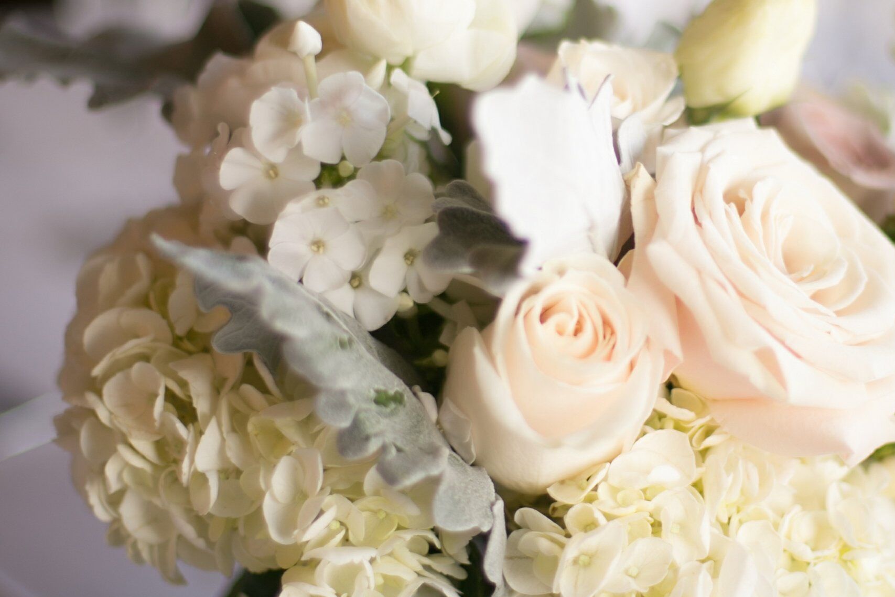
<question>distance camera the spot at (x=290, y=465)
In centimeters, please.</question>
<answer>about 56.9 cm</answer>
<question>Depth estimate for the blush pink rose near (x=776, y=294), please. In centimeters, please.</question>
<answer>about 55.4 cm</answer>
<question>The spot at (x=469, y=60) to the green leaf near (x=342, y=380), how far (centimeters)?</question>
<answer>about 9.8 cm</answer>
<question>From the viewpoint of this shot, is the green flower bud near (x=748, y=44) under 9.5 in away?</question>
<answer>no</answer>
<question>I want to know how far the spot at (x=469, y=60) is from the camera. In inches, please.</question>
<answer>about 23.1 in</answer>
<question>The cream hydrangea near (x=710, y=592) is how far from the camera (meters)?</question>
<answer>about 0.562 m</answer>
